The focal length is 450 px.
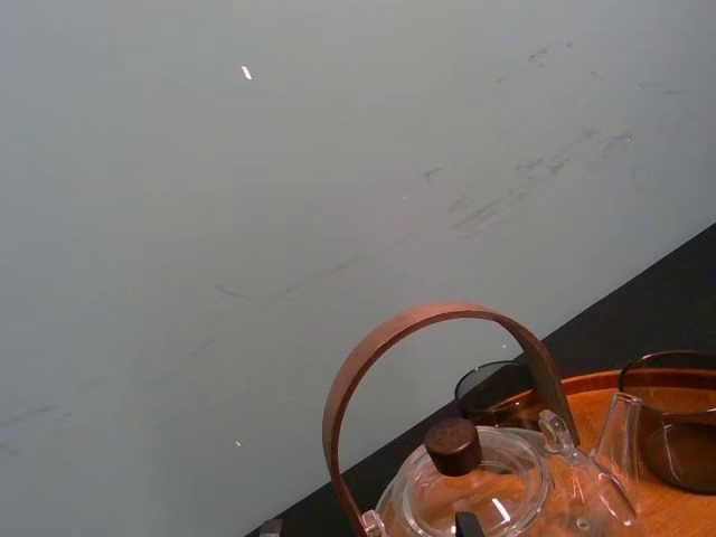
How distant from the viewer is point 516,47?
42.7cm

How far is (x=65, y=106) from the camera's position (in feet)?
1.094

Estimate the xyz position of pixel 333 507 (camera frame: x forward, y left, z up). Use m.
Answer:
(0.418, 0.026, -0.226)

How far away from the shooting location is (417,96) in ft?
1.337

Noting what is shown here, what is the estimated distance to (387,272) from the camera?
0.433 metres

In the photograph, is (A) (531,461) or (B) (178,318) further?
(B) (178,318)

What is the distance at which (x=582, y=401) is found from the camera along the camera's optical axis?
34.2 centimetres

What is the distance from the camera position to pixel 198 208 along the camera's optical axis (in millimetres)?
372

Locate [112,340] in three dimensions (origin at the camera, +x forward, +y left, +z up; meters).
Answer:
(0.374, 0.212, -0.061)

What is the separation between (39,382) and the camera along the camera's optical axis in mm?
366

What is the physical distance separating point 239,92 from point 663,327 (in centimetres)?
44.3

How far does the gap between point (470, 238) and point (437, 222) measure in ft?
0.136

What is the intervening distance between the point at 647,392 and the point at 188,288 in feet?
1.187

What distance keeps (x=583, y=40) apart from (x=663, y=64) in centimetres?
12.0

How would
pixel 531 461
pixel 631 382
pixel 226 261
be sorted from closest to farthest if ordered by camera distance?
pixel 531 461
pixel 631 382
pixel 226 261

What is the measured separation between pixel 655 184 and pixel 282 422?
49.9cm

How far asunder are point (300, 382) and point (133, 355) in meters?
0.150

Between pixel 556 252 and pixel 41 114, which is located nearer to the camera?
pixel 41 114

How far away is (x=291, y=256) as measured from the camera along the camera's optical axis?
40.2cm

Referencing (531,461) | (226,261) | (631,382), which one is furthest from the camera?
(226,261)

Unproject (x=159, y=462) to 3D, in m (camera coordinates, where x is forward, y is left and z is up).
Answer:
(0.407, 0.187, -0.179)

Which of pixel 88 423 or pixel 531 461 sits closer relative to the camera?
pixel 531 461

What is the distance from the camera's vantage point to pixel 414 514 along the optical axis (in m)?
0.209
